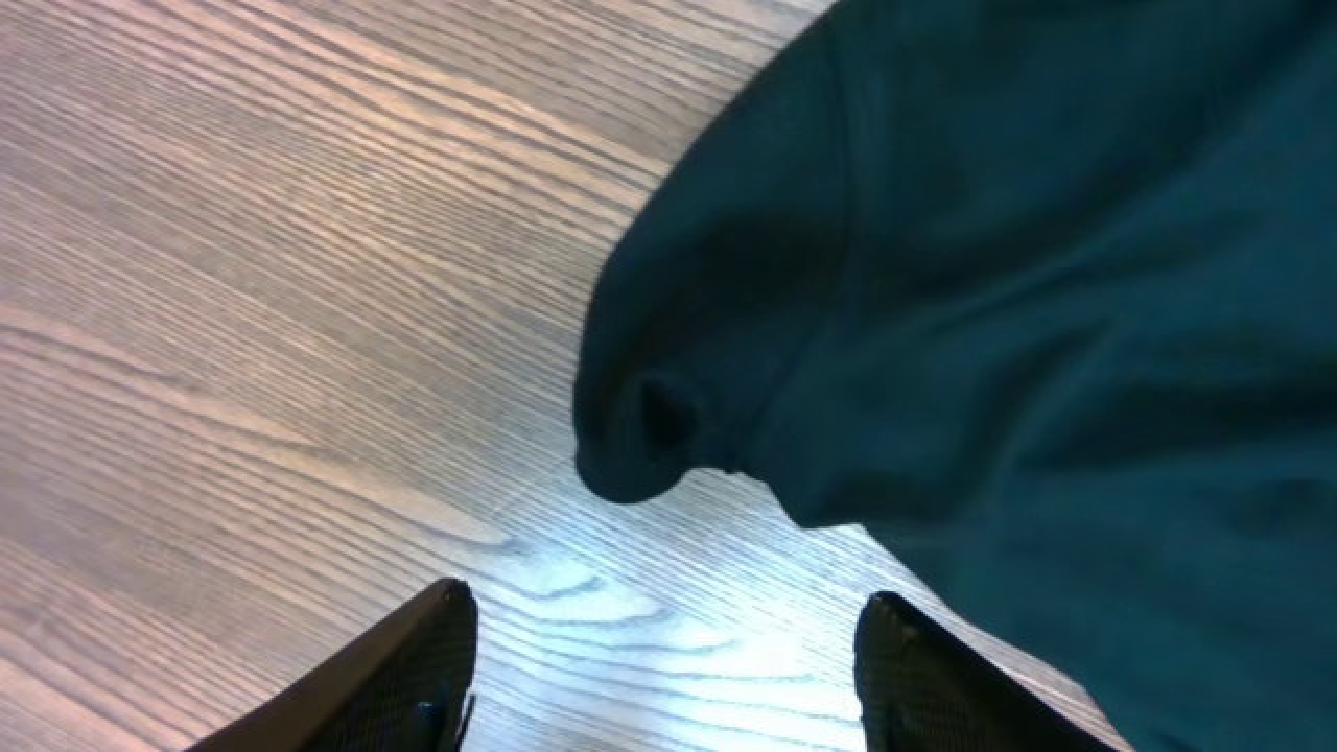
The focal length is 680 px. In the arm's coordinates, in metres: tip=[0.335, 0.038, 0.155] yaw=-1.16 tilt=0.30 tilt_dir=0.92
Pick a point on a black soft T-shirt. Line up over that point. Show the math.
Black soft T-shirt: at (964, 310)
Going straight down, the gripper lands at: (734, 386)
Offset right in the image ≈ 0.078 m
Offset up in the image ≈ 0.031 m
Image right, in the arm's axes = (cos(yaw), sin(yaw)) = (cos(-1.16), sin(-1.16)) = (0.399, -0.917)
Image up, in the arm's axes = (-sin(yaw), cos(yaw)) = (0.917, 0.399)
Move = offset right · image right + offset up · image up = 0.078 · (0.399, -0.917) + 0.031 · (0.917, 0.399) = (0.060, -0.059) m
Target = tip + move = (0.335, 0.038) + (0.060, -0.059) = (0.395, -0.021) m
Length of the move = √(0.060² + (-0.059)²) = 0.084 m
Lined up before the move (within 0.02 m)? 0.084 ≥ 0.02, so no
